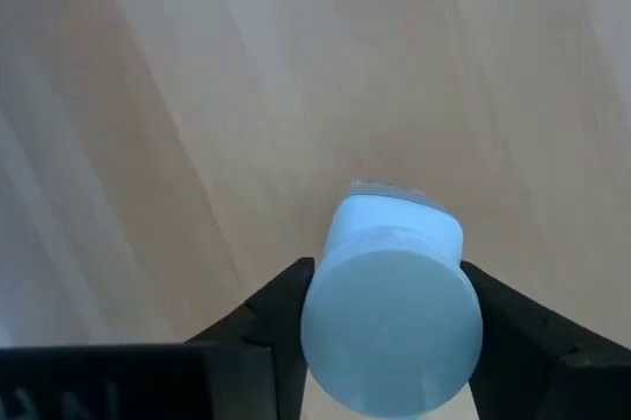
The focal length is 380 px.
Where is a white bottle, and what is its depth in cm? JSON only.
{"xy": [390, 316], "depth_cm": 7.6}
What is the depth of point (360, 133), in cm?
17.2
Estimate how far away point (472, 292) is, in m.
0.078
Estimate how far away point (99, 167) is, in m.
0.185
